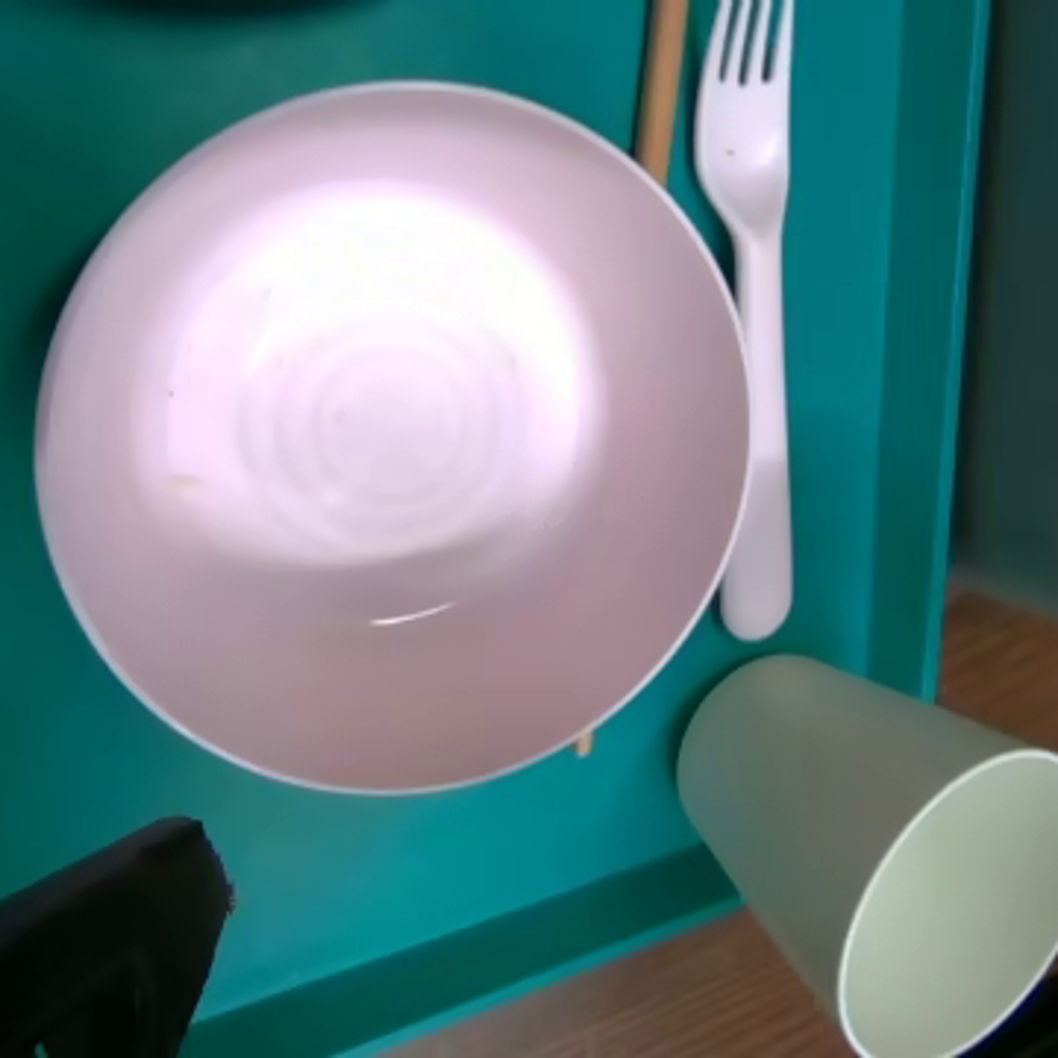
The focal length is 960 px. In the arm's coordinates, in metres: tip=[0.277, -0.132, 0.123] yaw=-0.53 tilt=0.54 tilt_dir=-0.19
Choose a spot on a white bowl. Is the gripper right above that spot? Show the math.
White bowl: at (395, 430)
Going straight down, the gripper lands at: (377, 544)
Gap right in the picture ≈ 0.006 m
Gap up in the picture ≈ 0.024 m
Picture right, in the arm's axes = (cos(yaw), sin(yaw)) = (cos(-0.53), sin(-0.53)) = (0.863, -0.506)
Picture up, in the arm's axes = (-sin(yaw), cos(yaw)) = (0.506, 0.863)
Move = gap right · picture right + gap up · picture up = 0.006 · (0.863, -0.506) + 0.024 · (0.506, 0.863) = (0.017, 0.018) m
Goal = tip + move = (0.277, -0.132) + (0.017, 0.018) = (0.294, -0.114) m
Distance to move = √(0.017² + 0.018²) = 0.025 m
Lined up (within 0.02 m)? 0.025 ≥ 0.02, so no
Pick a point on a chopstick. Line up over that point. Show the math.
Chopstick: at (656, 119)
Going straight down, the gripper lands at: (377, 544)
Gap right in the picture ≈ 0.065 m
Gap up in the picture ≈ 0.087 m
Picture right, in the arm's axes = (cos(yaw), sin(yaw)) = (cos(-0.53), sin(-0.53)) = (0.863, -0.506)
Picture up, in the arm's axes = (-sin(yaw), cos(yaw)) = (0.506, 0.863)
Move = gap right · picture right + gap up · picture up = 0.065 · (0.863, -0.506) + 0.087 · (0.506, 0.863) = (0.100, 0.042) m
Goal = tip + move = (0.277, -0.132) + (0.100, 0.042) = (0.377, -0.090) m
Distance to move = √(0.100² + 0.042²) = 0.108 m
Already lined up (within 0.02 m)? 0.108 ≥ 0.02, so no
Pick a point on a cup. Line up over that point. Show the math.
Cup: at (897, 827)
Going straight down, the gripper lands at: (377, 544)
Gap right in the picture ≈ 0.079 m
Gap up in the picture ≈ -0.049 m
Picture right, in the arm's axes = (cos(yaw), sin(yaw)) = (cos(-0.53), sin(-0.53)) = (0.863, -0.506)
Picture up, in the arm's axes = (-sin(yaw), cos(yaw)) = (0.506, 0.863)
Move = gap right · picture right + gap up · picture up = 0.079 · (0.863, -0.506) + (-0.049) · (0.506, 0.863) = (0.043, -0.082) m
Goal = tip + move = (0.277, -0.132) + (0.043, -0.082) = (0.320, -0.214) m
Distance to move = √(0.043² + (-0.082)²) = 0.093 m
Already lined up (within 0.02 m)? 0.093 ≥ 0.02, so no
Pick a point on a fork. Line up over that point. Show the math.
Fork: at (742, 151)
Going straight down, the gripper lands at: (377, 544)
Gap right in the picture ≈ 0.086 m
Gap up in the picture ≈ 0.082 m
Picture right, in the arm's axes = (cos(yaw), sin(yaw)) = (cos(-0.53), sin(-0.53)) = (0.863, -0.506)
Picture up, in the arm's axes = (-sin(yaw), cos(yaw)) = (0.506, 0.863)
Move = gap right · picture right + gap up · picture up = 0.086 · (0.863, -0.506) + 0.082 · (0.506, 0.863) = (0.116, 0.027) m
Goal = tip + move = (0.277, -0.132) + (0.116, 0.027) = (0.393, -0.105) m
Distance to move = √(0.116² + 0.027²) = 0.119 m
Already lined up (within 0.02 m)? 0.119 ≥ 0.02, so no
